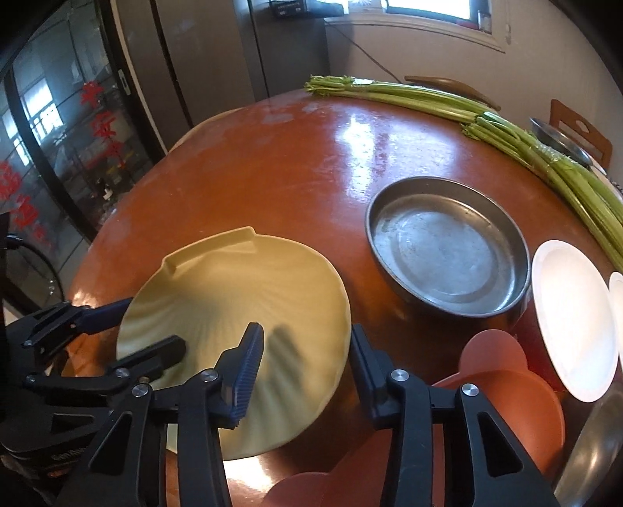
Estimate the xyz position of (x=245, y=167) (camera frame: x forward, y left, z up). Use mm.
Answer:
(270, 76, 121)

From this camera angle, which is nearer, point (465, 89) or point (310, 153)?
point (310, 153)

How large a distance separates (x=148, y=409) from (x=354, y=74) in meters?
1.460

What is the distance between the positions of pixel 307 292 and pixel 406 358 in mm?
72

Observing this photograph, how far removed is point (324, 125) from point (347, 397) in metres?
0.356

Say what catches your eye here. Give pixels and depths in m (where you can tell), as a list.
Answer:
- white plate [572, 319]
- yellow plate [233, 312]: 0.149 m
- shallow metal pan [447, 249]: 0.165 m

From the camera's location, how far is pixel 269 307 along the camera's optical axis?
0.480ft

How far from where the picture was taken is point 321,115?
1.165ft

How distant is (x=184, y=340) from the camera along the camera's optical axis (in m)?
0.132

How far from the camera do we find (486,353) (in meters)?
0.092

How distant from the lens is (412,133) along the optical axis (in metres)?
0.290

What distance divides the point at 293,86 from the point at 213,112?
0.365m

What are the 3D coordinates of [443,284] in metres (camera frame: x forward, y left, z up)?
(0.149, -0.095, -0.012)

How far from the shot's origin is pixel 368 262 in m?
0.168

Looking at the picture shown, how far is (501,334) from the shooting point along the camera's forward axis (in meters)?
0.096

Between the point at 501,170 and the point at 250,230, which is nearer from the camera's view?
the point at 250,230

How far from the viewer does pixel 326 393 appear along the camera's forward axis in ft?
0.326

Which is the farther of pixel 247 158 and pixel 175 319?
pixel 247 158
